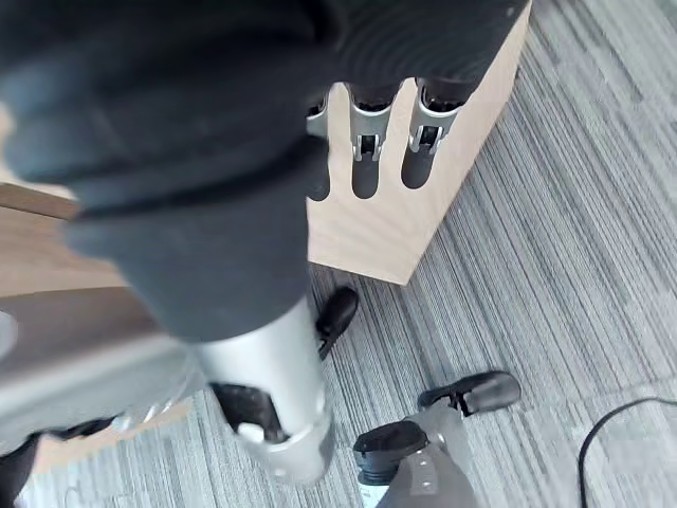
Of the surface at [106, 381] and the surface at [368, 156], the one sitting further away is the surface at [106, 381].
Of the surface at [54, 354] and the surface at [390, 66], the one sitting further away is the surface at [54, 354].
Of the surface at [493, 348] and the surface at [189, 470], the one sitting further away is the surface at [189, 470].
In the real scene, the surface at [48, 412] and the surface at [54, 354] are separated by 52 mm, point to point.
